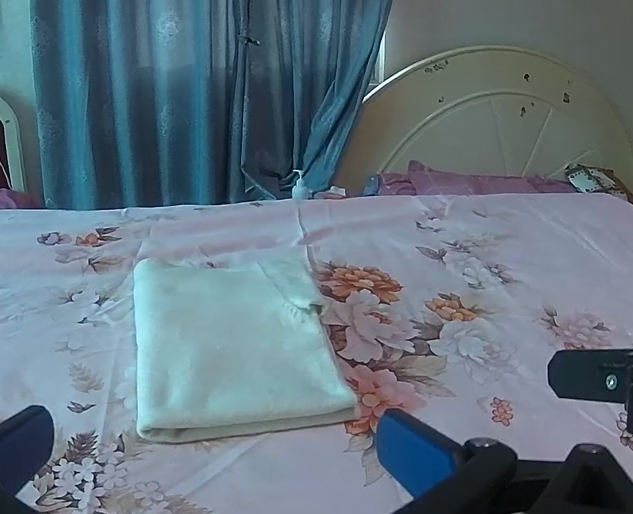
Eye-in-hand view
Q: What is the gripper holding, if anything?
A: The gripper isn't holding anything.
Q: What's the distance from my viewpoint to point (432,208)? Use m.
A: 0.90
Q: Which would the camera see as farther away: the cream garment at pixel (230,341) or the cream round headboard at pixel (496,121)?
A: cream round headboard
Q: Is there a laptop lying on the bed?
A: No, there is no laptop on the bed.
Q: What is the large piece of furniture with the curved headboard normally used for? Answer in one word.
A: Sleeping
